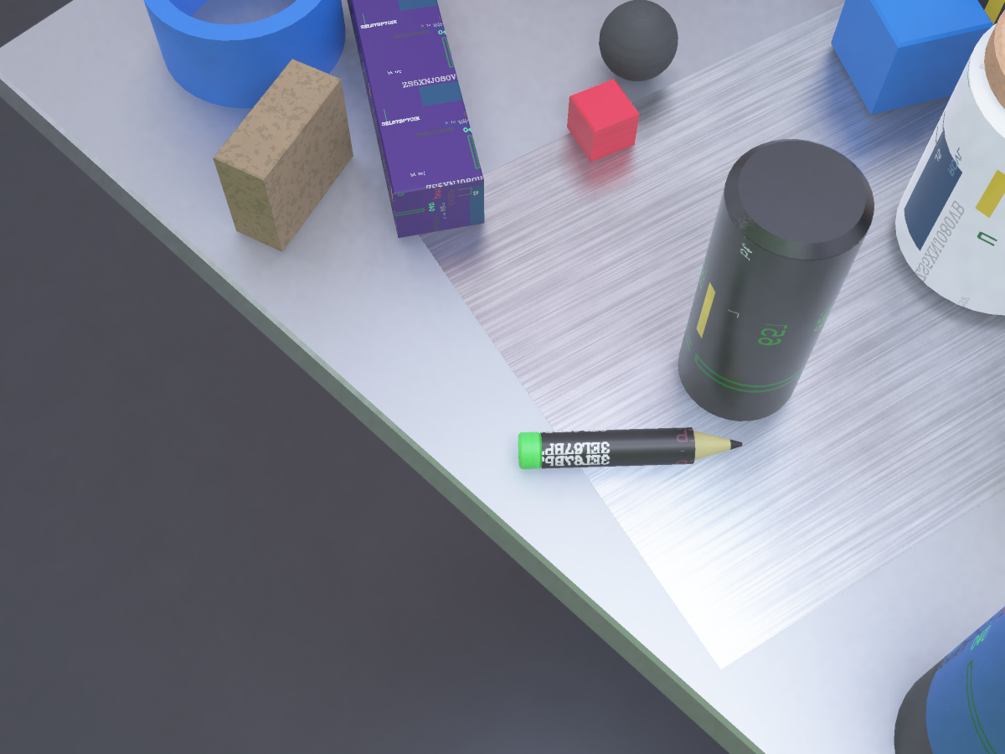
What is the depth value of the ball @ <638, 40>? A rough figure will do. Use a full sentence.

The estimated depth of the ball @ <638, 40> from the camera is 60 centimeters.

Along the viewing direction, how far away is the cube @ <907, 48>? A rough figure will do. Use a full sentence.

Looking through the camera, the cube @ <907, 48> is about 58 centimeters away.

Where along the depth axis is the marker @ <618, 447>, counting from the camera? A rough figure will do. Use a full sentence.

The estimated depth of the marker @ <618, 447> from the camera is 51 centimeters.

